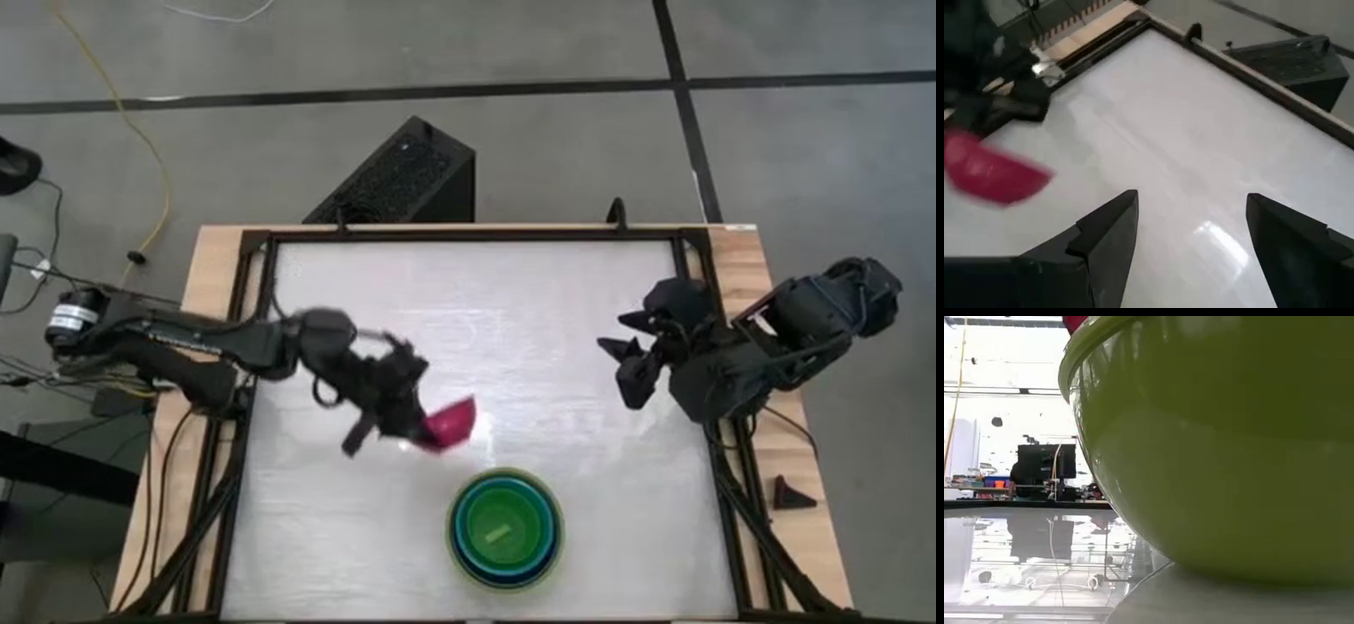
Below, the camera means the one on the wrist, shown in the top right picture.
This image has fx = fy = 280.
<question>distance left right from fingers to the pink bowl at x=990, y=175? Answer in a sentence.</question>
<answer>It comes to 6.4 in left.</answer>
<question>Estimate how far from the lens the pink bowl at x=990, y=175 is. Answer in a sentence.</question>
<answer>It's roughly 9.3 in from the lens.</answer>
